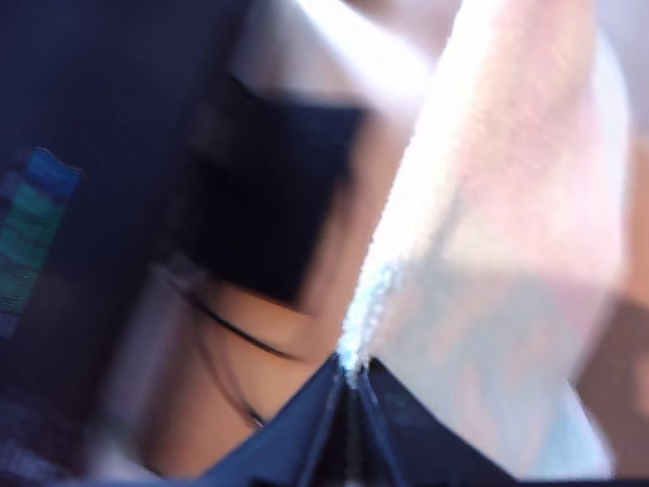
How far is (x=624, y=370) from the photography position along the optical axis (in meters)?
0.300

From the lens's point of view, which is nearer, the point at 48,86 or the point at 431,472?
the point at 431,472

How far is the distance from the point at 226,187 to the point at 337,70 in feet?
0.485

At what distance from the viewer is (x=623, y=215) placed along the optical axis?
0.326 metres

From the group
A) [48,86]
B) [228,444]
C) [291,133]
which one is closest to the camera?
[48,86]

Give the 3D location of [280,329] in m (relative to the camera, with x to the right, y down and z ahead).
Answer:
(-0.035, 0.068, 0.448)

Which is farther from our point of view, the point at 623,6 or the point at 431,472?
the point at 623,6

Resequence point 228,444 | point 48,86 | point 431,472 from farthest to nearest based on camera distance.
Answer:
1. point 228,444
2. point 48,86
3. point 431,472

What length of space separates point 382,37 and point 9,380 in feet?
1.252

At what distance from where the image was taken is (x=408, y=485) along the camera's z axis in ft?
0.254

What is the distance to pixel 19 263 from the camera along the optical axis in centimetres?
33.9

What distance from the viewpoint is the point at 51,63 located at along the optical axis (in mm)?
335

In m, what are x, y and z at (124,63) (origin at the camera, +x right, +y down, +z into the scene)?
(-0.127, -0.113, 0.364)

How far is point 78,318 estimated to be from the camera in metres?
0.368

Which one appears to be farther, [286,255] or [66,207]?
[286,255]

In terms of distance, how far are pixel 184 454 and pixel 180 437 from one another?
0.016 meters

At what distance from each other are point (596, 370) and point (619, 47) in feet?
0.673

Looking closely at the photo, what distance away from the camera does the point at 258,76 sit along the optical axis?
57.9 cm

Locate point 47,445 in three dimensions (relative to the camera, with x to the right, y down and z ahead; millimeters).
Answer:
(-176, 128, 366)

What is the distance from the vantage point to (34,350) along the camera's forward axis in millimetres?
352

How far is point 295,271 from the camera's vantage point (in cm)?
45.4

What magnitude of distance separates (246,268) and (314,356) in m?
0.109

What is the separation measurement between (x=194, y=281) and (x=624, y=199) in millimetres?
360
